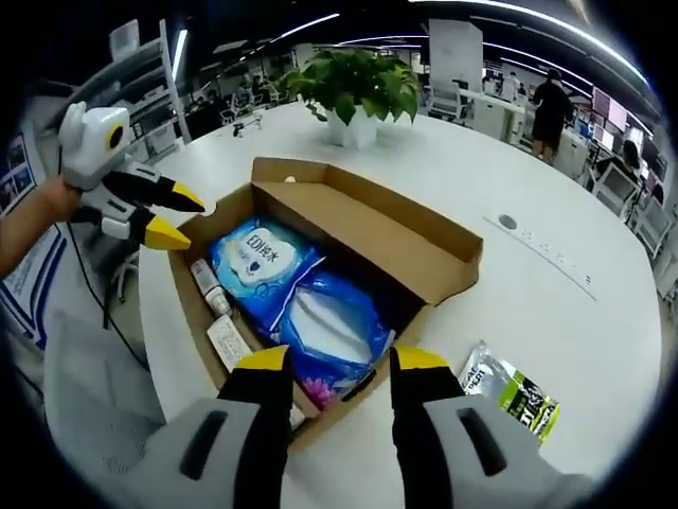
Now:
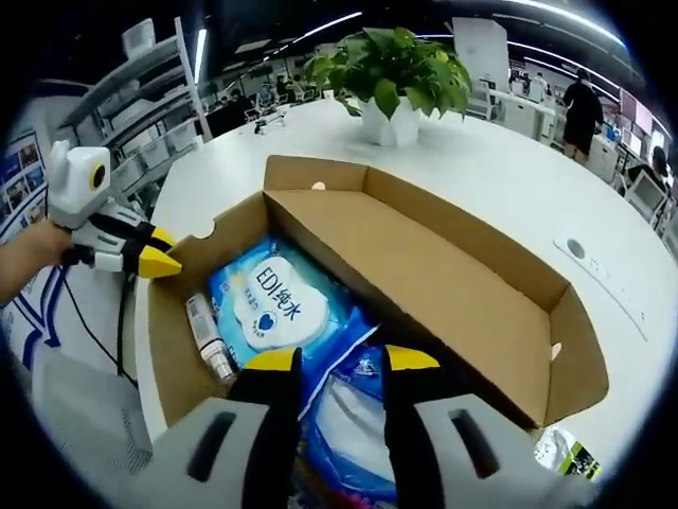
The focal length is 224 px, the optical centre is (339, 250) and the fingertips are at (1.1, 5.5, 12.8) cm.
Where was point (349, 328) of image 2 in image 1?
[307, 259]
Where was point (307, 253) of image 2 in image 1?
[283, 224]
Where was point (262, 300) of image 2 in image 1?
[251, 254]
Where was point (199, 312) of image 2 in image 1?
[203, 270]
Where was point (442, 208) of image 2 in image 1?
[380, 192]
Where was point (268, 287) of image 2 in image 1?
[255, 246]
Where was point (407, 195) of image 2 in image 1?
[355, 184]
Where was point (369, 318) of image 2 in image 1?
[320, 252]
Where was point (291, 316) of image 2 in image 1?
[272, 260]
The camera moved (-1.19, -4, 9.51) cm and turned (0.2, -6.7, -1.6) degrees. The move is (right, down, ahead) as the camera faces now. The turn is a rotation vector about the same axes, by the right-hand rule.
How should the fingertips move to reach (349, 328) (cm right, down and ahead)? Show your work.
Match in image 1: (307, 259)
Lens distortion: small
Corrected for the turn = (307, 259) rotated by (-0.2, 6.7, 1.6) degrees = (333, 259)
Parallax in y = 259 − 328 = -69 px
Pixels from centre = 259 − 250 = 9 px
Depth = (focal length × move down − pixels from centre × move ahead) / parallax = (224 × (-4) − 9 × 9.51) / (-69) = (-896 − 85.59) / (-69) = -981.59 / (-69) = 14.2 cm
Right of the camera ≈ 0.6 cm
Down from the camera ≈ 5.1 cm
Offset = (right, down, depth) − fingertips = (0.6, 5.1, 14.2) − (1.1, 5.5, 12.8) = (-0.5, -0.4, 1.4) cm
Would closing now pinch that exact spot? maybe
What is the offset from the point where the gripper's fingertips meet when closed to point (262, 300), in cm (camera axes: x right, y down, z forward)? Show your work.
Match in image 1: (251, 254)
Lens distortion: too large to triangulate
Estimated depth ≈ 18.5 cm
Right of the camera ≈ -6.8 cm
Down from the camera ≈ 4.4 cm
Offset = (right, down, depth) − fingertips = (-6.8, 4.4, 18.5) − (1.1, 5.5, 12.8) = (-7.9, -1.1, 5.7) cm
Would closing now pinch that exact spot? no
